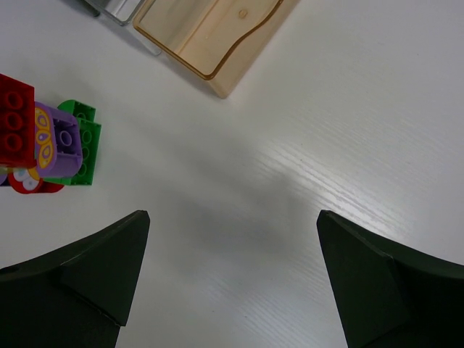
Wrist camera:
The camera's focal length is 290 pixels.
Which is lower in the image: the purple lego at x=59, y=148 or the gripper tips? the gripper tips
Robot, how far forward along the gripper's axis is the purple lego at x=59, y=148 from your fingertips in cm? 9.5
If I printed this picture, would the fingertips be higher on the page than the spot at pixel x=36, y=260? yes
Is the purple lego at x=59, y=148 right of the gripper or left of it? left
